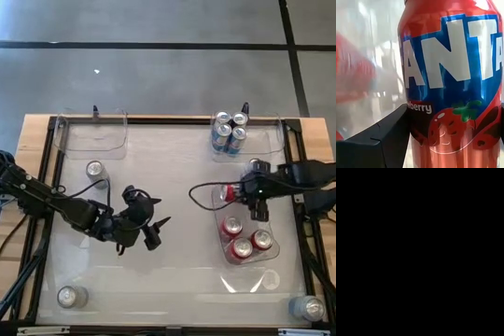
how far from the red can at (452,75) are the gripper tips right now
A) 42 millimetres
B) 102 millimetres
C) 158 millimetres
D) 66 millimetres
A) 42 millimetres
